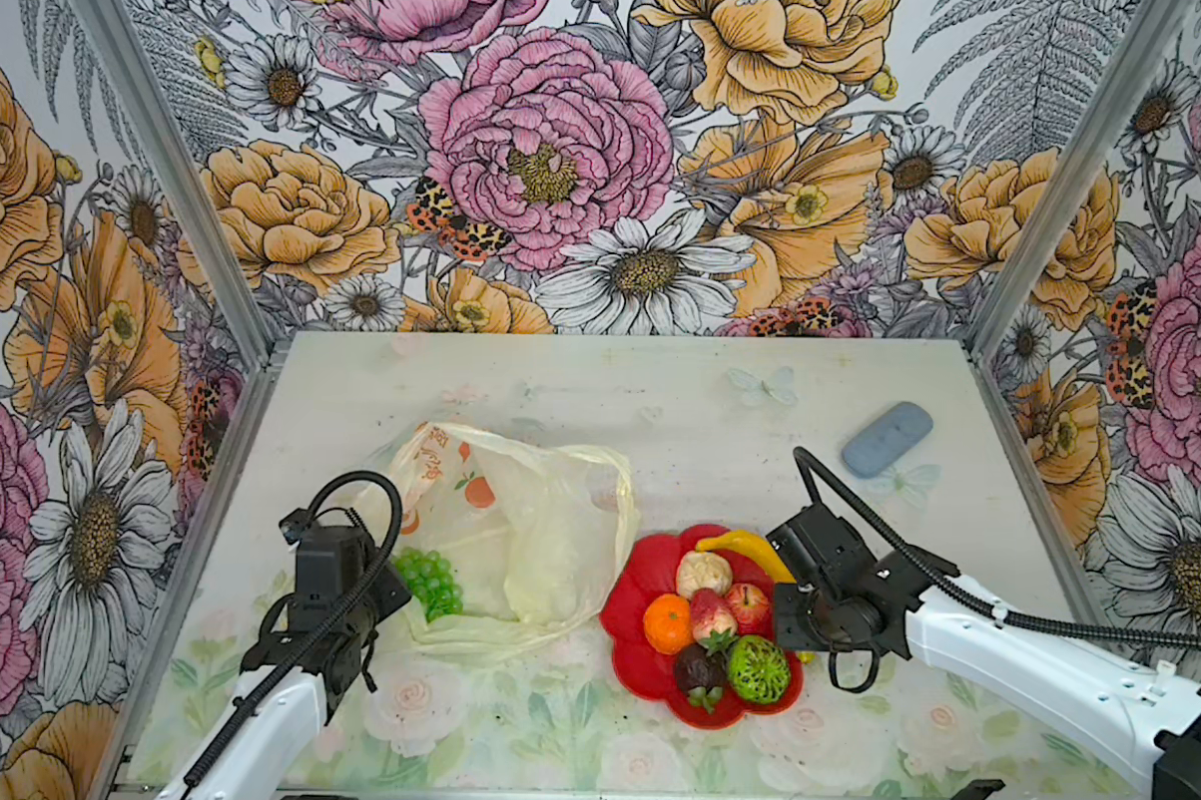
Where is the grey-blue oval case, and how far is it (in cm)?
(892, 435), 108.8 cm
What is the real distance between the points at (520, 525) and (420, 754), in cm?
27.1
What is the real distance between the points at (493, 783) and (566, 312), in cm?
70.6
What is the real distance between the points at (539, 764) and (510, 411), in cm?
51.0
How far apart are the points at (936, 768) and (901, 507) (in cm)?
35.1
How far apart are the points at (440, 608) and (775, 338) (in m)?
0.712
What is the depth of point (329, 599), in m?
0.672
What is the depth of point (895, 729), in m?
0.854
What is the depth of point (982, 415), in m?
1.162
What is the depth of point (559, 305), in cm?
122.5
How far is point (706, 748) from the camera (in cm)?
84.3
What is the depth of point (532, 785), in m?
0.817
